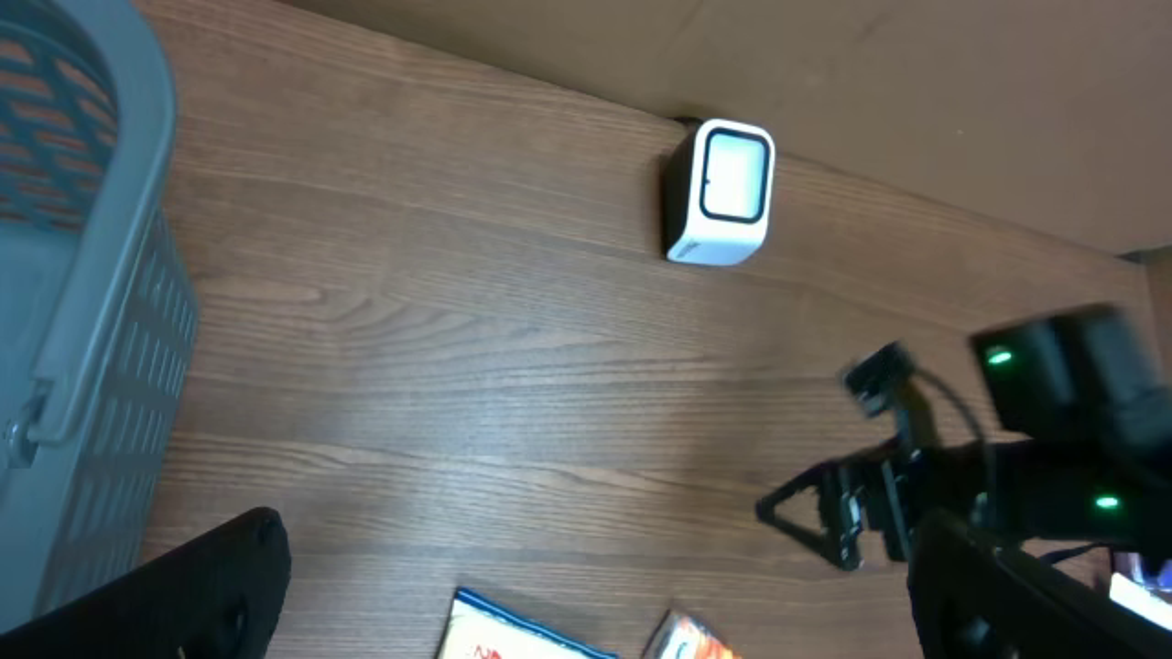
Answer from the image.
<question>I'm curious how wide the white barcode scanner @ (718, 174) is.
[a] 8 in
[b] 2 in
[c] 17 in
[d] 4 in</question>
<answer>d</answer>
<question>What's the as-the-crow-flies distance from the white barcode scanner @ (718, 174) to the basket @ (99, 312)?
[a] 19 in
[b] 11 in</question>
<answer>a</answer>
